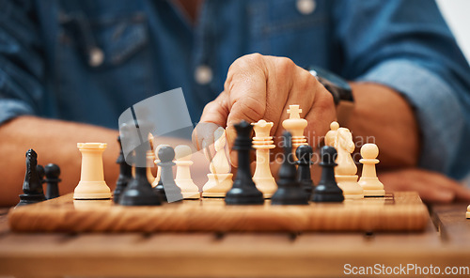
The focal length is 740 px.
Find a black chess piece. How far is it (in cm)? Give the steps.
Position in the image: (243, 171)
Opposite edges: (242, 120), (244, 204)
Size in the image = sqrt((244 - 242)^2 + (204 - 120)^2) = 84 px
Physical size: about 6.0 cm
Distance = focal length * physical size / size in the image = 740 * 6.0 / 84 = 52.9 cm
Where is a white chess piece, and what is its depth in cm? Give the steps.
Position in the image: (263, 158)
Opposite edges: (261, 119), (266, 197)
Size in the image = sqrt((266 - 261)^2 + (197 - 119)^2) = 78 px
Physical size: about 6.1 cm
Distance = focal length * physical size / size in the image = 740 * 6.1 / 78 = 57.9 cm
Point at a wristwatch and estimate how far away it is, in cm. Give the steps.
Position in the image: (336, 92)
Opposite edges: (318, 67), (350, 115)
Size in the image = sqrt((350 - 318)^2 + (115 - 67)^2) = 58 px
Physical size: about 5.3 cm
Distance = focal length * physical size / size in the image = 740 * 5.3 / 58 = 67.6 cm
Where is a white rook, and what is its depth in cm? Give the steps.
Position in the image: (92, 173)
Opposite edges: (91, 143), (92, 198)
Size in the image = sqrt((92 - 91)^2 + (198 - 143)^2) = 55 px
Physical size: about 4.4 cm
Distance = focal length * physical size / size in the image = 740 * 4.4 / 55 = 59.2 cm
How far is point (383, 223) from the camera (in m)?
0.484
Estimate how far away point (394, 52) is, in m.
0.972
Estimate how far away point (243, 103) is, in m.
0.564
